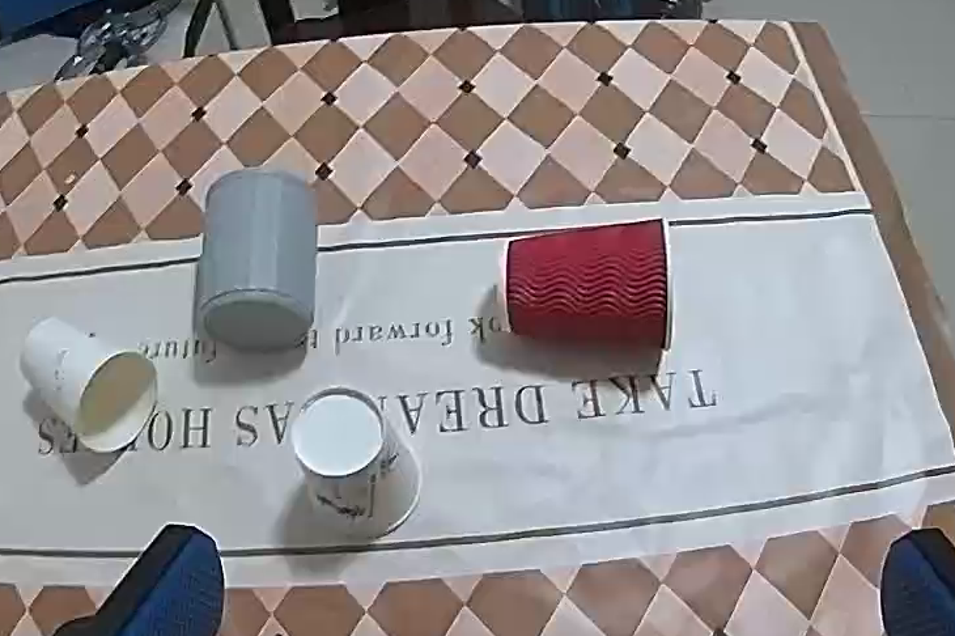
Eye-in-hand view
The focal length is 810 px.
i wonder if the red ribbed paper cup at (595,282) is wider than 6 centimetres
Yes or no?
Yes
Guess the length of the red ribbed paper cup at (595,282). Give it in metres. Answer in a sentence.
The maximum extent of the red ribbed paper cup at (595,282) is roughly 0.104 metres.
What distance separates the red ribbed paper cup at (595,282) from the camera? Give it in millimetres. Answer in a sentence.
The distance between the lens and the red ribbed paper cup at (595,282) is 497 millimetres.
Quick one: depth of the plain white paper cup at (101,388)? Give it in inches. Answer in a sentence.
Seen from the camera, the plain white paper cup at (101,388) lies at a depth of 18.4 inches.
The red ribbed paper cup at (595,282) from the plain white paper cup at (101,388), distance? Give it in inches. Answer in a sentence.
Between the red ribbed paper cup at (595,282) and the plain white paper cup at (101,388), the distance is 13.0 inches.
